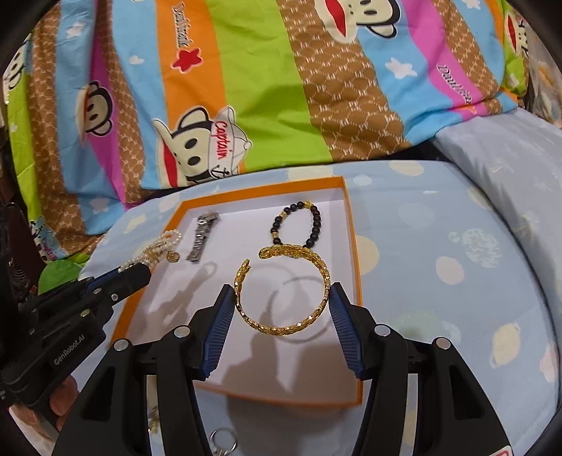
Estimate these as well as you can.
Input: Between the spot at pixel x=381, y=353 and the spot at pixel x=375, y=243, how much farther out is the latter?
(A) 27.5cm
(B) 12.0cm
(C) 18.2cm
Output: (B) 12.0cm
Input: For the log: distance between the spot at pixel x=466, y=193 and the spot at pixel x=350, y=198?
(A) 22.3cm
(B) 15.7cm
Output: (B) 15.7cm
Input: Which of these is closer to the viewer: the spot at pixel x=454, y=252 or the spot at pixel x=466, y=193?
(A) the spot at pixel x=466, y=193
(B) the spot at pixel x=454, y=252
Output: (B) the spot at pixel x=454, y=252
Input: How far is the spot at pixel x=350, y=198 from me, looking through this camera?
(A) 23.5cm
(B) 46.7cm
Output: (A) 23.5cm
